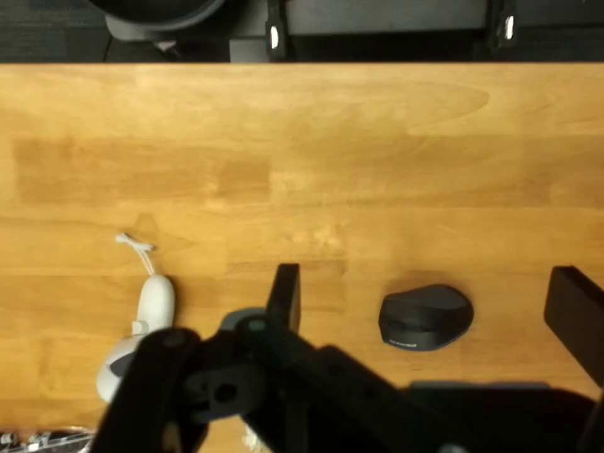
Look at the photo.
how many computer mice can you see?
just one
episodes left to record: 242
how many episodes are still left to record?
242 episodes
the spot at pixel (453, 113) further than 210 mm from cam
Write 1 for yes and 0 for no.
1
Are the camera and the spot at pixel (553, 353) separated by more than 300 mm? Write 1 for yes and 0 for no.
1
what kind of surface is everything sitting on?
it's a light brown wooden tabletop.
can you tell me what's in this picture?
a wooden tabletop seen from above, with a black computer mouse, a white handheld device with a wrist strap, and dark gripper parts in the foreground.
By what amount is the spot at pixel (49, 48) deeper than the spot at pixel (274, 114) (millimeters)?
about 808 mm
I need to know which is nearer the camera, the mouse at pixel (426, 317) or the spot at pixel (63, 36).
the mouse at pixel (426, 317)
